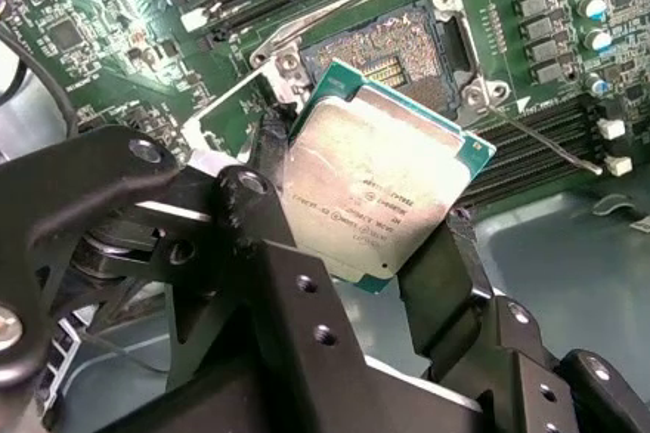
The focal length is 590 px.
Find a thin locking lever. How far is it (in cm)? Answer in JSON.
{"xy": [539, 139], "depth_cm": 27.7}
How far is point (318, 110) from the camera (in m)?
0.139
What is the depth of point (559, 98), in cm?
26.8
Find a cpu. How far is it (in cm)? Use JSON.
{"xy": [377, 183], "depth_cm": 14.2}
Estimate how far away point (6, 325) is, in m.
0.064
